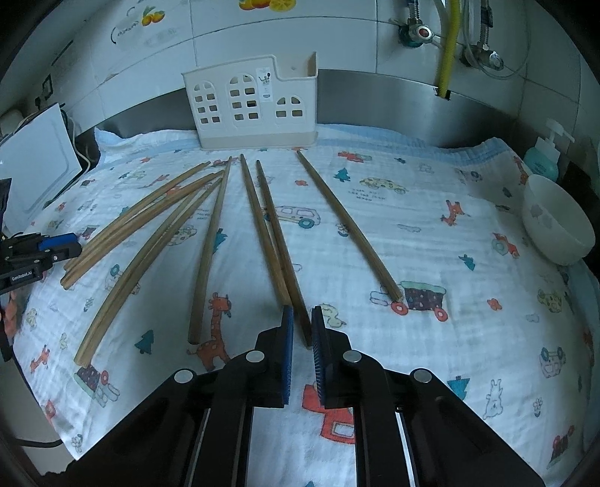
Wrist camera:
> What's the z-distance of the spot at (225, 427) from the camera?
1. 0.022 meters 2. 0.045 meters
2.
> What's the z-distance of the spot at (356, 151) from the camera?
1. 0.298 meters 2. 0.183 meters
1.
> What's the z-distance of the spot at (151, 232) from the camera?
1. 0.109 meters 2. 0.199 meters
2.
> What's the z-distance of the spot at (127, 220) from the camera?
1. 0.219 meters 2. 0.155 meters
1.
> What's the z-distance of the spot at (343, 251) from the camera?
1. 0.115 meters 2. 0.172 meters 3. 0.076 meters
2.
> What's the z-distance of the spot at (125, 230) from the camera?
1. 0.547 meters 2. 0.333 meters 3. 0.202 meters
3.
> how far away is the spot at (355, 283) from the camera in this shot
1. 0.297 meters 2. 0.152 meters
2.
